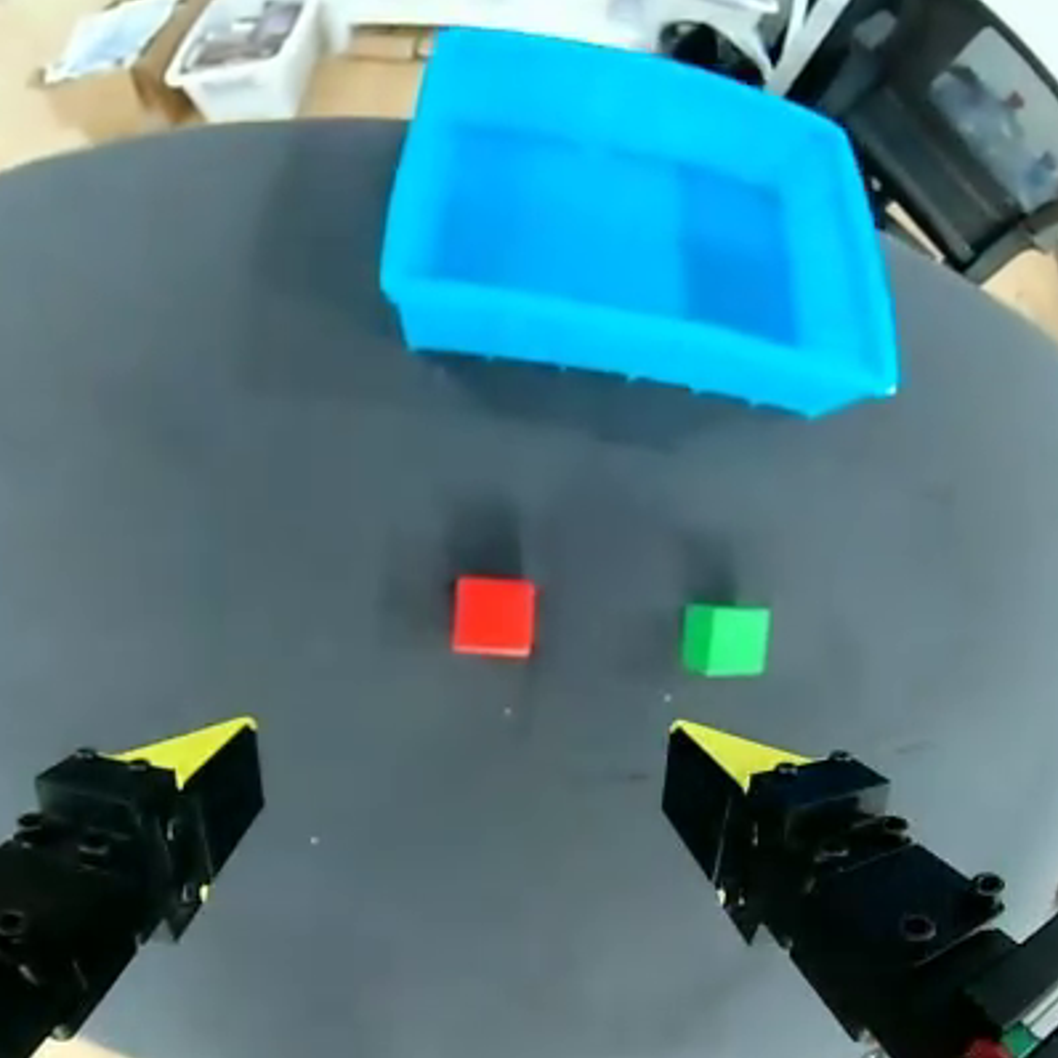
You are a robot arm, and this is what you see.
To reach the red cube @ column 495, row 604, the green cube @ column 724, row 641 would have to move horizontally in the image, toward the left.
Relative to the green cube @ column 724, row 641, the blue plastic box @ column 612, row 211 is, in the camera's directions, 3 centimetres left, 22 centimetres up and 4 centimetres forward.
